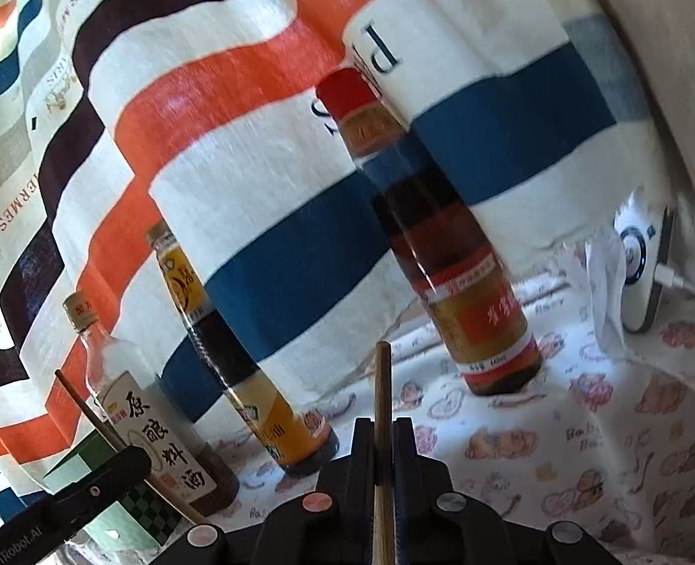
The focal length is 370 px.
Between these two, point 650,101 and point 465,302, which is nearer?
point 650,101

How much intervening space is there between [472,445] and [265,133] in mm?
249

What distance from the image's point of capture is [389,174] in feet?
0.777

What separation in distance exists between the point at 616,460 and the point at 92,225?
477 millimetres

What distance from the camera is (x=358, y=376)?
24.0 centimetres

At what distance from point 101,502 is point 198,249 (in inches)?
6.21

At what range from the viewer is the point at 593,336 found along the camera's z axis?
0.230 meters

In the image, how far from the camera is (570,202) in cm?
19.0

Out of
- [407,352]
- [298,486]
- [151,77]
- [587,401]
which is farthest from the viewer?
[407,352]

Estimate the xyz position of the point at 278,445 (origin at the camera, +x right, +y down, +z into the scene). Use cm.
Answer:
(-5.9, 13.1, 28.1)

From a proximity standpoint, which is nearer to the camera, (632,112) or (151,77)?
(632,112)

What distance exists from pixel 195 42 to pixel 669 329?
39.2cm

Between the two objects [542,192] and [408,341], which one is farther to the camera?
[408,341]

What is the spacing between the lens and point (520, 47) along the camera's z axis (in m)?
0.188

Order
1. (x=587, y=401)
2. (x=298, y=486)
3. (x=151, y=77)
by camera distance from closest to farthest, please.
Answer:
(x=587, y=401)
(x=151, y=77)
(x=298, y=486)

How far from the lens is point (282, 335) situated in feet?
0.750

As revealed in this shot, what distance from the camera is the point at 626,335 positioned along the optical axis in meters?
0.196

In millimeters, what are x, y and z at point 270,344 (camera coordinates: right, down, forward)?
(-49, 39, 231)

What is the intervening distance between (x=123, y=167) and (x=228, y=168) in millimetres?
157

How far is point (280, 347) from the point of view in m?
0.230

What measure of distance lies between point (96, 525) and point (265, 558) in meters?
0.457

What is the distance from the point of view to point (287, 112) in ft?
0.834

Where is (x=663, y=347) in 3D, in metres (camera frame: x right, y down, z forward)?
(0.196, 0.034, 0.168)
